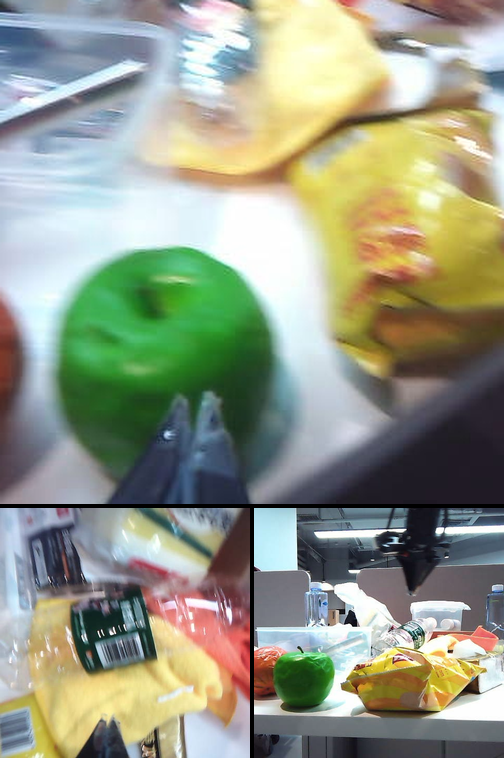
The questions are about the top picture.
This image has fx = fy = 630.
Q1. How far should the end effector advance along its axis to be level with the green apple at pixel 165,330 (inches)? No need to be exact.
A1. 3 in in the pointing direction.

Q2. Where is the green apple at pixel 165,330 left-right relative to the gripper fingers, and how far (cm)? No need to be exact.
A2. Close to 2 cm left.

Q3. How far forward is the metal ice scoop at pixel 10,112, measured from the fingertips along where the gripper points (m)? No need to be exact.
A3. Around 0.23 m to go.

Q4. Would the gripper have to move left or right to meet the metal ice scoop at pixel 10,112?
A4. Should be left.

